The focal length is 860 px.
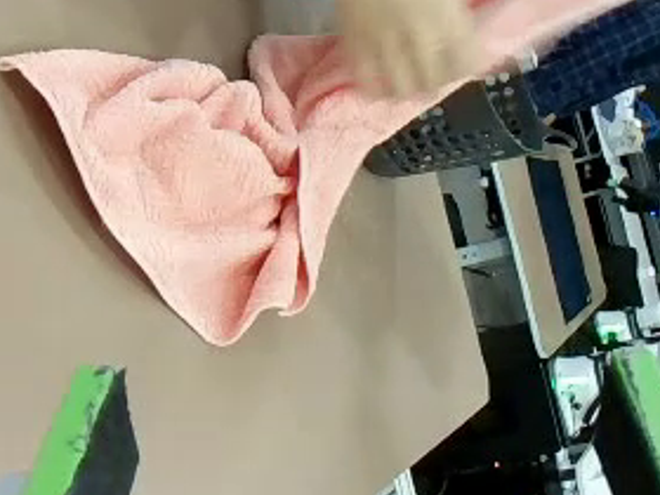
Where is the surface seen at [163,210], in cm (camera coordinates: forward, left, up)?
(66.5, 13.1, 2.7)

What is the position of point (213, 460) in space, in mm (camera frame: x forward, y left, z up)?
(665, 93, -171)

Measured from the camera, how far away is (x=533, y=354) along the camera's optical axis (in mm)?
2146

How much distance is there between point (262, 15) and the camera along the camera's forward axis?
0.912 meters

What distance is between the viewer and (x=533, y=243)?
87.94 inches

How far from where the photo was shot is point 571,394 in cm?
217.7

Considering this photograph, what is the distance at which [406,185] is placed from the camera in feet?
3.905

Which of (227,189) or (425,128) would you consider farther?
(425,128)

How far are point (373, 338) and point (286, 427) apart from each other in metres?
0.234

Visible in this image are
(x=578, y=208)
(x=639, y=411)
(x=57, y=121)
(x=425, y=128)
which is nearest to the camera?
(x=639, y=411)

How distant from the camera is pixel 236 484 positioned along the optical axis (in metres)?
0.686

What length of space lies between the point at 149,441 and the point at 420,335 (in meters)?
0.562

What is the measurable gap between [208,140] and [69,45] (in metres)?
0.138

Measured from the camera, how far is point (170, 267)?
2.191 ft

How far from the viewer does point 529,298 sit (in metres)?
2.076

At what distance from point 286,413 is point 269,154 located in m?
0.237

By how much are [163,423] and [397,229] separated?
1.829 ft

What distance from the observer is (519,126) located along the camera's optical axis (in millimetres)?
999

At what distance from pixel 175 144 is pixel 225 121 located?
76 millimetres

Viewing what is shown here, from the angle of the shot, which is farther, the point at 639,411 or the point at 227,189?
the point at 227,189

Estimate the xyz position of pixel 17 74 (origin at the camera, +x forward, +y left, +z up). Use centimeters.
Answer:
(56.0, 21.8, 11.6)

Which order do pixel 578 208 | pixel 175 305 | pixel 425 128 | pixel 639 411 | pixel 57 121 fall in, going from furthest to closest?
pixel 578 208 → pixel 425 128 → pixel 175 305 → pixel 57 121 → pixel 639 411
